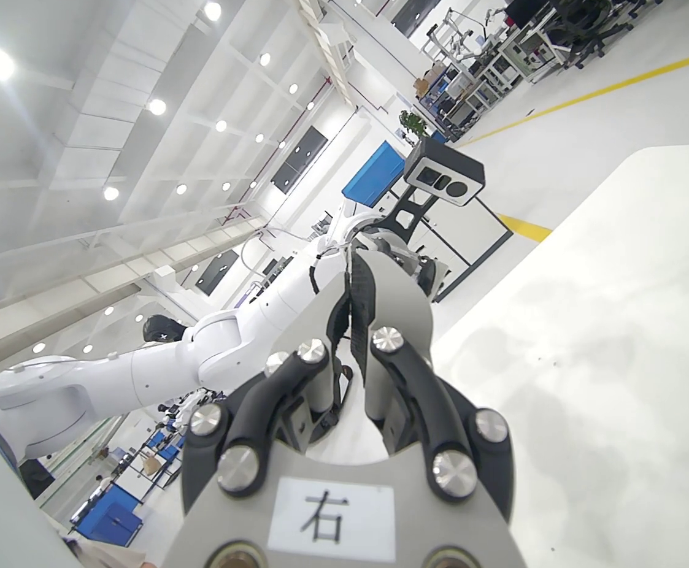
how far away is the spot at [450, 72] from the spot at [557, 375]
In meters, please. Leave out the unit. 6.74
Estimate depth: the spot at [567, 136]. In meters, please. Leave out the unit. 2.37
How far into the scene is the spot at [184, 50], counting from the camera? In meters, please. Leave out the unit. 3.52
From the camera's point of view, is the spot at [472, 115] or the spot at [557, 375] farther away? spot at [472, 115]
